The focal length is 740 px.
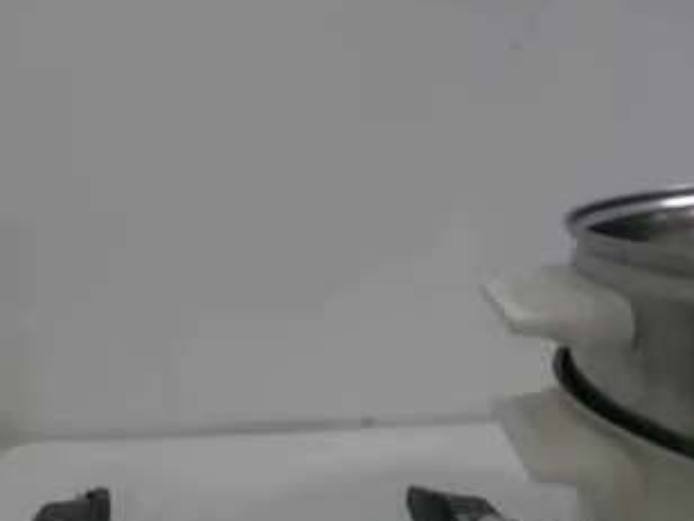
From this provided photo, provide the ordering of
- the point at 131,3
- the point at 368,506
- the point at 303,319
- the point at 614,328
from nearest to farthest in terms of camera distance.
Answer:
the point at 614,328
the point at 368,506
the point at 131,3
the point at 303,319

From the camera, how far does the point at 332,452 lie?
2.077 ft

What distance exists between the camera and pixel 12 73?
610 mm

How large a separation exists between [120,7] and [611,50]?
39.8 centimetres

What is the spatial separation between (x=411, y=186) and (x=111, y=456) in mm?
352

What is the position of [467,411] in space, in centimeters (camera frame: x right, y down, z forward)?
(10.8, 14.0, 69.7)

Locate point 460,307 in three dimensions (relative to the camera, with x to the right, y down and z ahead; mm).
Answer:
(97, 43, 678)

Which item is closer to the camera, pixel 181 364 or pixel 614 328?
pixel 614 328

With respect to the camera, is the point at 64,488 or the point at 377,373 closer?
the point at 64,488

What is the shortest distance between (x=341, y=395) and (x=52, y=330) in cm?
27.5

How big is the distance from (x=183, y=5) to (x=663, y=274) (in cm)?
46.7

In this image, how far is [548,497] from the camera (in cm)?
55.3

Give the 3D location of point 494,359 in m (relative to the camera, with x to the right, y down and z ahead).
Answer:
(0.129, 0.091, 0.690)

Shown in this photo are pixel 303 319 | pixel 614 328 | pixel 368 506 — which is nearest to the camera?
pixel 614 328

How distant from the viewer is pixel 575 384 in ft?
1.110

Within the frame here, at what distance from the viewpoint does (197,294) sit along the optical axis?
2.159 ft

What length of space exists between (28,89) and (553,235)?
18.37 inches

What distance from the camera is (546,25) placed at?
2.097 ft

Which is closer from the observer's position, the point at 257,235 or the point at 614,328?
the point at 614,328

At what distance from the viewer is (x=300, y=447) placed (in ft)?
2.108

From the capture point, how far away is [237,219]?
0.648m

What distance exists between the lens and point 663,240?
0.433 m

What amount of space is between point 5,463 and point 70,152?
28.3 cm
